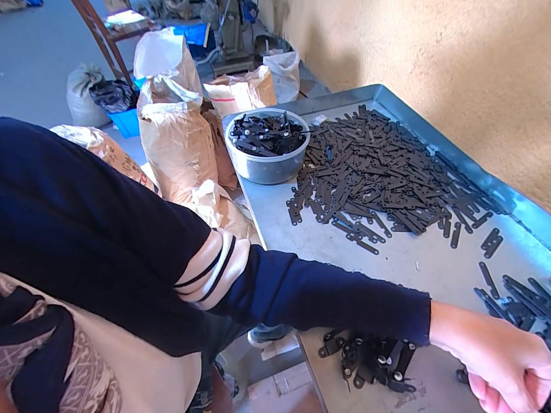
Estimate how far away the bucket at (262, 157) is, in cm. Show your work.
Edges: (224, 137), (310, 137)
Physical span ≈ 16.0 cm
Apparent span = 310 - 224 = 86 px
Focal length ≈ 230 px
Distance from the camera = focal length · physical span / apparent span = 230 · 16.0 / 86 = 42.8 cm
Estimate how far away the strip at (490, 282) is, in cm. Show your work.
Edges: (480, 261), (497, 299)
Physical span ≈ 5.7 cm
Apparent span = √((497 - 480)² + (299 - 261)²) = 42 px
Distance from the camera = focal length · physical span / apparent span = 230 · 5.7 / 42 = 31.2 cm
